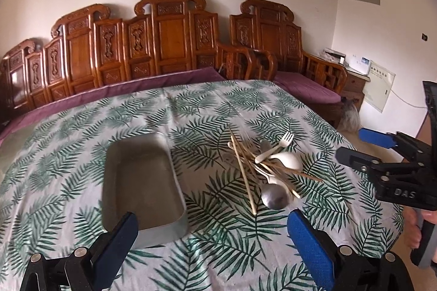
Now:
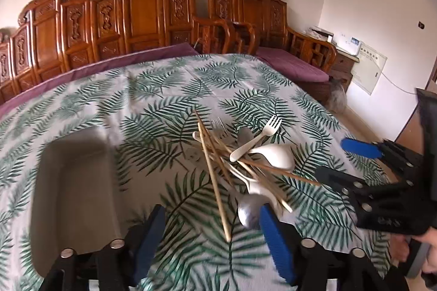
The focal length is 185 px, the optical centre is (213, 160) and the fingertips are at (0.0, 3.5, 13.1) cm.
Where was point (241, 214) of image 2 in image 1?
[263, 198]
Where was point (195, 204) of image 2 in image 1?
[230, 190]
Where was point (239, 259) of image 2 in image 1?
[262, 227]
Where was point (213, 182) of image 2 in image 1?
[244, 177]
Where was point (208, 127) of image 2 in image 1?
[238, 140]
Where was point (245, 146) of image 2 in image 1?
[266, 153]
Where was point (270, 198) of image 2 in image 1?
[284, 187]
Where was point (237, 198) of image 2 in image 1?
[260, 188]
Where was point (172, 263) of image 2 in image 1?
[214, 228]
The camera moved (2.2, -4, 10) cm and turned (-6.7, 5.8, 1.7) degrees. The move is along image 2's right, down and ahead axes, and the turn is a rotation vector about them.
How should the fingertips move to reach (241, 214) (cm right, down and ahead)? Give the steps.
Same point in image 1: (263, 198)
Lens distortion: small
Without the rotation = (263, 198) rotated by (6.7, -5.8, -1.7) degrees = (243, 174)
Disparity in y = 174 - 214 = -40 px
Pixels from centre = 174 - 160 = 14 px
Depth = (focal length * move down - pixels from centre * move ahead) / disparity = (185 * (-4) - 14 * 10) / (-40) = (-740 - 140) / (-40) = -880 / (-40) = 22.0 cm
Right of the camera ~ 3.5 cm
Down from the camera ~ 6.7 cm
Offset = (right, down, depth) - fingertips = (3.5, 6.7, 22.0) - (0.0, 3.5, 13.1) = (3.5, 3.2, 8.9) cm
Between the fingers? no
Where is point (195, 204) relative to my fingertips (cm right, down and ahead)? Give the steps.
Same point in image 1: (230, 190)
Lens distortion: small
Without the rotation = (230, 190) rotated by (6.7, -5.8, -1.7) degrees = (212, 168)
Disparity in y = 168 - 204 = -36 px
Pixels from centre = 168 - 160 = 8 px
Depth = (focal length * move down - pixels from centre * move ahead) / disparity = (185 * (-4) - 8 * 10) / (-36) = (-740 - 80) / (-36) = -820 / (-36) = 22.8 cm
Right of the camera = (x - centre x) * depth / focal length = (195 - 213) * 22.8 / 185 = -2.2 cm
Down from the camera = (y - centre y) * depth / focal length = (204 - 160) * 22.8 / 185 = 5.4 cm
Offset = (right, down, depth) - fingertips = (-2.2, 5.4, 22.8) - (0.0, 3.5, 13.1) = (-2.2, 1.9, 9.7) cm
Between the fingers? no
